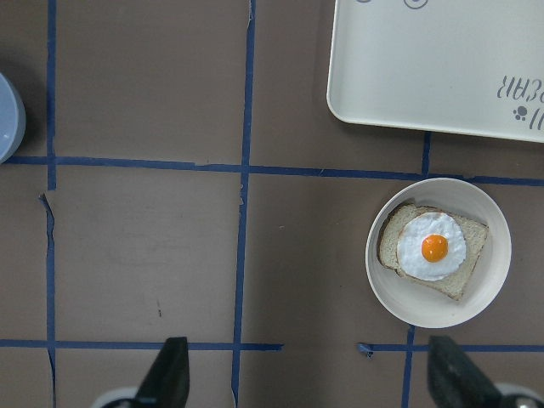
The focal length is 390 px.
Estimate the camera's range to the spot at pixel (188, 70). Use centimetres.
49.3 cm
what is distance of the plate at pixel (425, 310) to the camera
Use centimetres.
53.6 cm
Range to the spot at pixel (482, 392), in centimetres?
11.0 cm
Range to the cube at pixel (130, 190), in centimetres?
There isn't a cube in this view.
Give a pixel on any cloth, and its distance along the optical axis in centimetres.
I can't spot any cloth.
